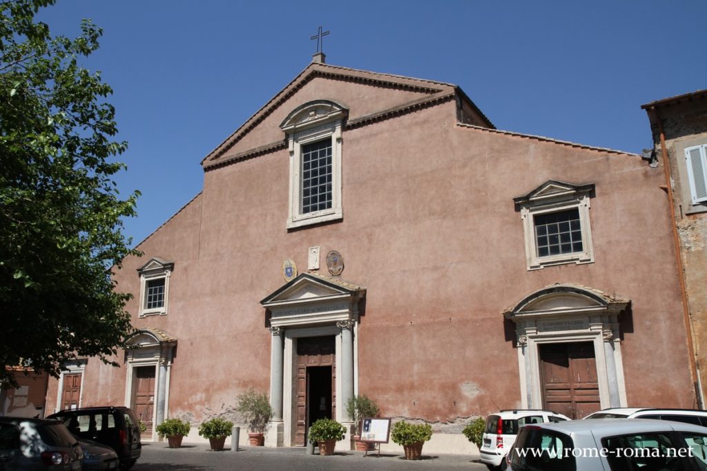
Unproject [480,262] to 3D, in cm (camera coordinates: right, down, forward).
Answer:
(322, 68, 1577)

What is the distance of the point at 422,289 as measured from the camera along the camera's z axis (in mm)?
16547

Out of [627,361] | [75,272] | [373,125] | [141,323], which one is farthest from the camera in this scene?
[141,323]

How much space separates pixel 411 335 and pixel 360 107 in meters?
7.35

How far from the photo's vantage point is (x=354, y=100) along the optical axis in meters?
19.6

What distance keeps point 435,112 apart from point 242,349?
9375mm

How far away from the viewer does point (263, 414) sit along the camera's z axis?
1825 centimetres

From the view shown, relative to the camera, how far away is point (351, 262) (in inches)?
714

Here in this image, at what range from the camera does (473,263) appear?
15883mm

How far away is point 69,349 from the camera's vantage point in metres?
12.7

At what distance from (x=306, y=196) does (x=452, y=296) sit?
643 cm

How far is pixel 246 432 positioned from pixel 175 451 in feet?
6.98

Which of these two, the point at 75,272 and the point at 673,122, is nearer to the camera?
the point at 75,272

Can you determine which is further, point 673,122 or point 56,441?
point 673,122

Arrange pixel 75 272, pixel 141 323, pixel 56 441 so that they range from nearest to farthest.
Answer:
1. pixel 56 441
2. pixel 75 272
3. pixel 141 323

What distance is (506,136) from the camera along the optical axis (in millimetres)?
16078

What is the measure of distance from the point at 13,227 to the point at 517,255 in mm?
10865

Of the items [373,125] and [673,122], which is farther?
[373,125]

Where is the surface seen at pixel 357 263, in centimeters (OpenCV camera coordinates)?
(13, 79, 1797)

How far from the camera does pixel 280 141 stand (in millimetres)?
20953

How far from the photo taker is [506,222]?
15.6 metres

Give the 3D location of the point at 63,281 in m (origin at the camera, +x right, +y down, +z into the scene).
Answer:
(-4.81, 0.77, 10.38)

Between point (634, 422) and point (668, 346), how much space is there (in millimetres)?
8295
